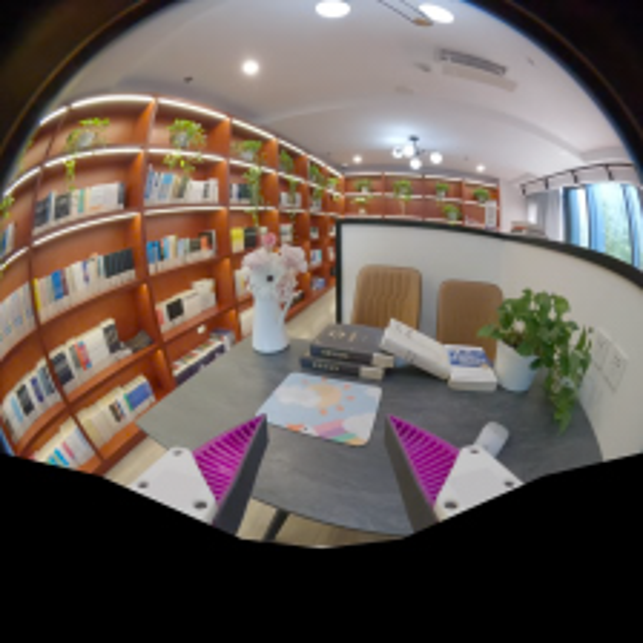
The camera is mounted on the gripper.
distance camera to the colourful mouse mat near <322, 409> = 54.0 centimetres
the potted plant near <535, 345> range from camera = 41.4 centimetres
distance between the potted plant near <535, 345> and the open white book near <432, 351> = 30.3 centimetres
